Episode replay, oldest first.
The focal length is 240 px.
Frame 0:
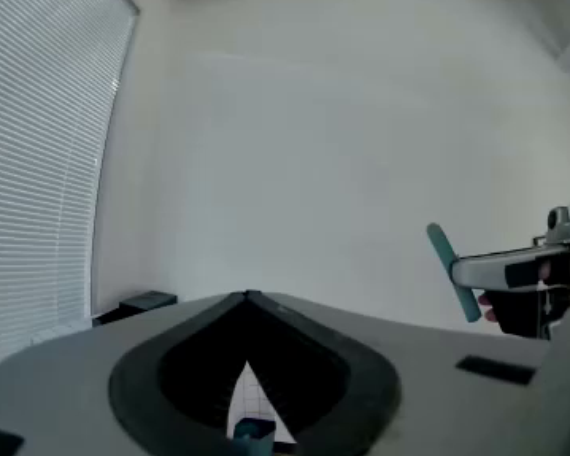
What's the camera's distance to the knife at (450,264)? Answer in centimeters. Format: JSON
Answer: {"result_cm": 22.3}
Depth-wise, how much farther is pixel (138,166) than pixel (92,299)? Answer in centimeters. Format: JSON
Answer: {"result_cm": 21.3}
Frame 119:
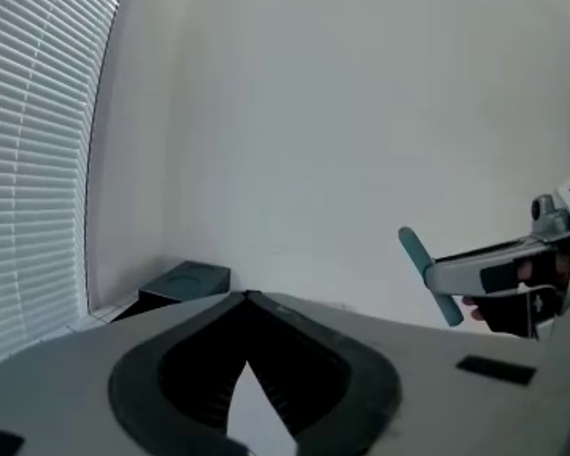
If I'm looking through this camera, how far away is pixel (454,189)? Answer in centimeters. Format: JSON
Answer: {"result_cm": 61.9}
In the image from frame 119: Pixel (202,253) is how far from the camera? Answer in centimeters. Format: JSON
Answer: {"result_cm": 70.4}
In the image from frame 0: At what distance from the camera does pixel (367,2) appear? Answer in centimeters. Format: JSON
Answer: {"result_cm": 98.6}
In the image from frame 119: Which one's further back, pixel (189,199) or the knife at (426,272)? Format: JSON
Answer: {"result": "pixel (189,199)"}
